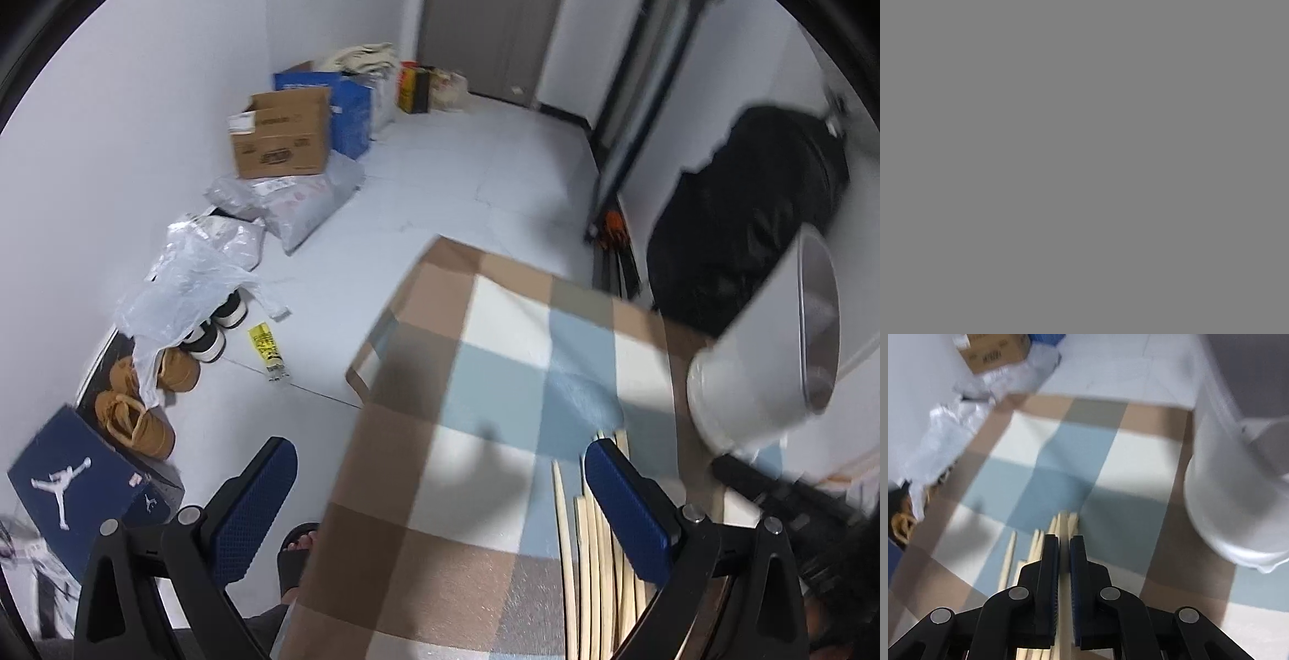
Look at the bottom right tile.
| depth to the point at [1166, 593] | 157 mm |
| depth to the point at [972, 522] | 218 mm |
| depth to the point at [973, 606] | 178 mm |
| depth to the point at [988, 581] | 187 mm |
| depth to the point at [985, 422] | 285 mm |
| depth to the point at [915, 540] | 221 mm |
